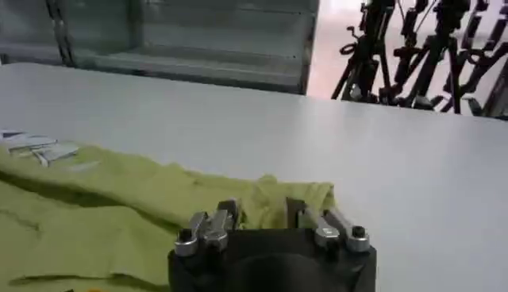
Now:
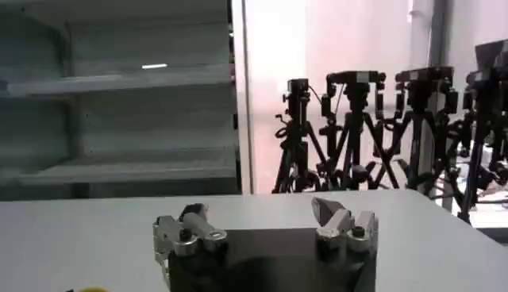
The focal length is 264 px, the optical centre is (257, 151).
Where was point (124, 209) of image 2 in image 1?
[206, 92]
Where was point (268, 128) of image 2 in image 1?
[336, 41]
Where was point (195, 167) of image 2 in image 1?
[256, 71]
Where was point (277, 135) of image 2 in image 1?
[342, 51]
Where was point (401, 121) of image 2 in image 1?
[491, 54]
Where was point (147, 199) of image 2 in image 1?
[225, 88]
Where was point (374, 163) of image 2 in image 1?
[441, 98]
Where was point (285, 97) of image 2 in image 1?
[364, 6]
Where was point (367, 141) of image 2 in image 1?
[443, 72]
